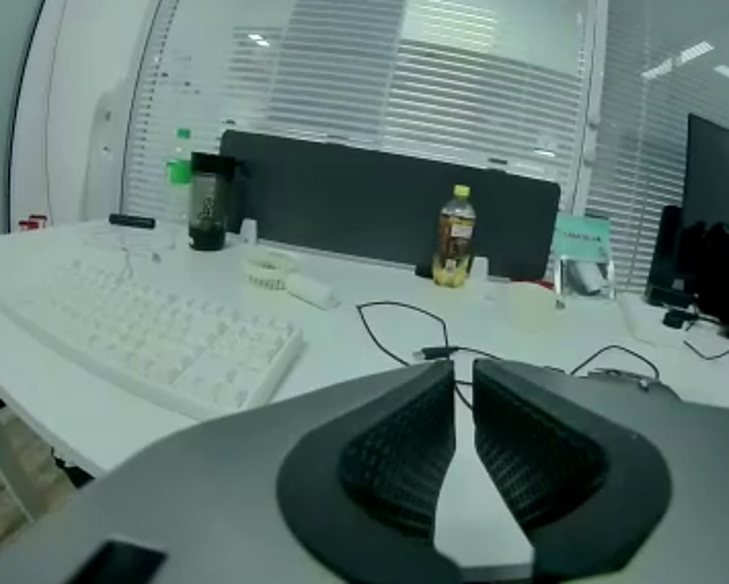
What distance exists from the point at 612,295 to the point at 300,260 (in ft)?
2.29

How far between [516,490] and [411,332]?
339mm

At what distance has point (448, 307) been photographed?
0.51 metres

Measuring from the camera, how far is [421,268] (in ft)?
2.19

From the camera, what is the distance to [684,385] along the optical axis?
0.27 meters

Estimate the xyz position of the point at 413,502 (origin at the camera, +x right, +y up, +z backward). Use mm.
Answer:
(12, -67, -94)

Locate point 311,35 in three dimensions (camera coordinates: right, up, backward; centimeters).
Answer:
(-17.7, 61.9, -63.4)

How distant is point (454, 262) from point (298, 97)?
0.55 metres

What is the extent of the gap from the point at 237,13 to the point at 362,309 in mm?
865

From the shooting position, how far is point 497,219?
61.0 centimetres

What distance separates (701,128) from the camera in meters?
0.34

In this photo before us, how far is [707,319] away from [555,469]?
2.129 ft

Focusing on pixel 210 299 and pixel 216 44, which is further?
pixel 216 44

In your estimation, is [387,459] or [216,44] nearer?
[387,459]

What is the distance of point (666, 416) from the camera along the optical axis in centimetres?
5.3

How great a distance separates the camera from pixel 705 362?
29.8cm

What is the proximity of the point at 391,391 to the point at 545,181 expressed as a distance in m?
0.65

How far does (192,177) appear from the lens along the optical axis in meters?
0.60

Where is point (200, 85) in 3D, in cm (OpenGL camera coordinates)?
(-48.8, 52.2, -73.1)

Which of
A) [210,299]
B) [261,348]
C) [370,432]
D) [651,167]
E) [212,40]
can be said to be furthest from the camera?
[212,40]

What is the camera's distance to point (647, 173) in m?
0.54

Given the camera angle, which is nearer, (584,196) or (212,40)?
(584,196)

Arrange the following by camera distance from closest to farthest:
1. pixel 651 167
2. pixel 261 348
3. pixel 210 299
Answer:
pixel 261 348 → pixel 210 299 → pixel 651 167
